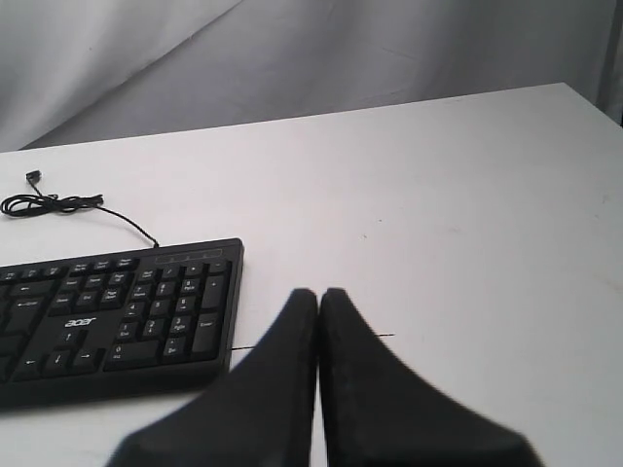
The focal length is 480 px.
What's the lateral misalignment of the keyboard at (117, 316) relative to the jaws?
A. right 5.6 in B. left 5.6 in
B
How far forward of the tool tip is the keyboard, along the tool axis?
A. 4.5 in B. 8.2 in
B
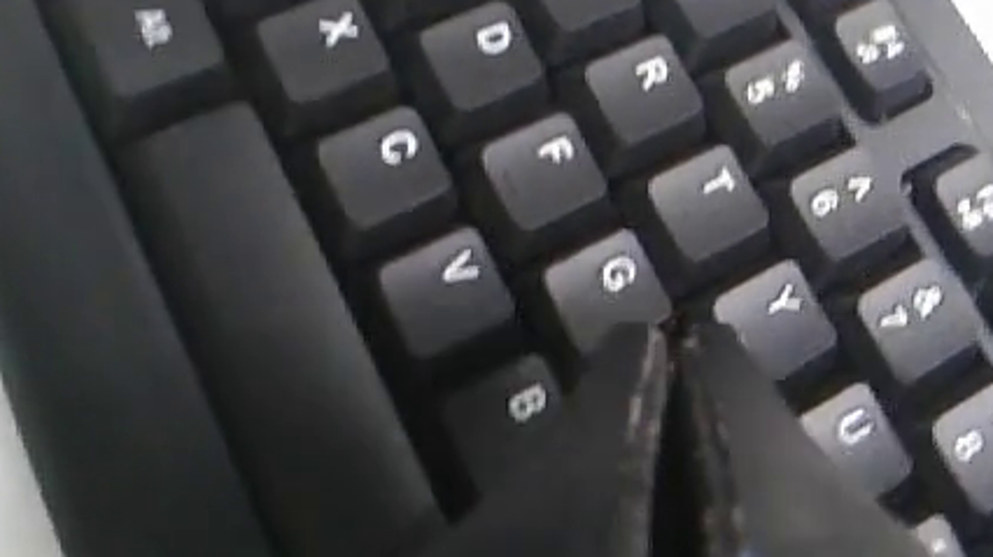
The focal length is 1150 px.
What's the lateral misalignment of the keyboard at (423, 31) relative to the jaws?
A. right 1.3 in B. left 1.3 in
B
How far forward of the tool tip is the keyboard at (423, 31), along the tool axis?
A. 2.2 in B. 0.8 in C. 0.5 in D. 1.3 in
A
